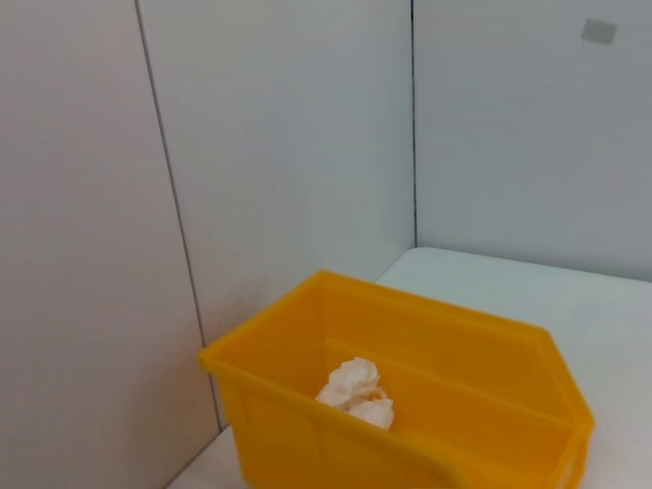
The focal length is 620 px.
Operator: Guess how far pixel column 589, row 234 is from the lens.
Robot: Pixel column 589, row 234 has a depth from the camera of 69cm.
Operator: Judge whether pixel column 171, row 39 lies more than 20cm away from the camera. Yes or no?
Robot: yes
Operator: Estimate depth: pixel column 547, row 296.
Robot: Along the camera's viewing axis, pixel column 547, row 296 is 66cm out.
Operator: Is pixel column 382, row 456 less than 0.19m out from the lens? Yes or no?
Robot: no
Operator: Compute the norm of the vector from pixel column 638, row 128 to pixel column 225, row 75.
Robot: The real-world distance between pixel column 638, row 128 and pixel column 225, row 75 is approximately 43cm.
